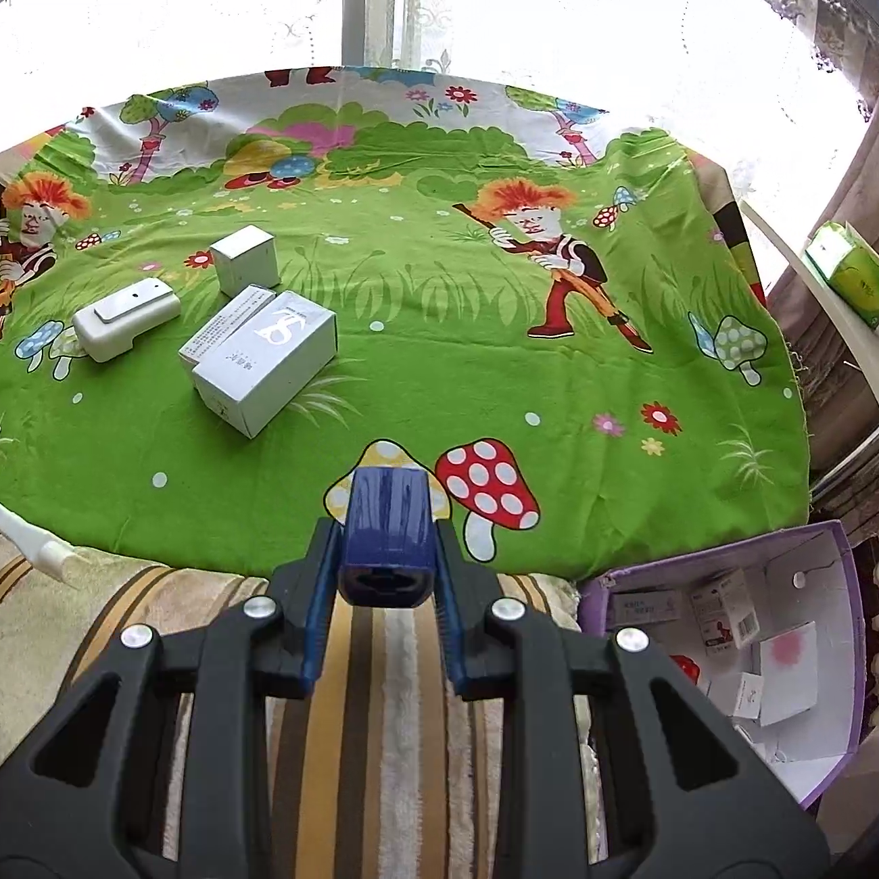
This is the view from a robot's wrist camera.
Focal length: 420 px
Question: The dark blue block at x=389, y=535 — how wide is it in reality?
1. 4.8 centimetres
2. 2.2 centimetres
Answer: 2. 2.2 centimetres

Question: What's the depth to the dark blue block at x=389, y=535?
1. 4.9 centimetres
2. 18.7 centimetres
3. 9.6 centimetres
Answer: 3. 9.6 centimetres

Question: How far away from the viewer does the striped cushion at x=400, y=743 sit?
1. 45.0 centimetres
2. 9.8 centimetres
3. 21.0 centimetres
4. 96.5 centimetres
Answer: 2. 9.8 centimetres

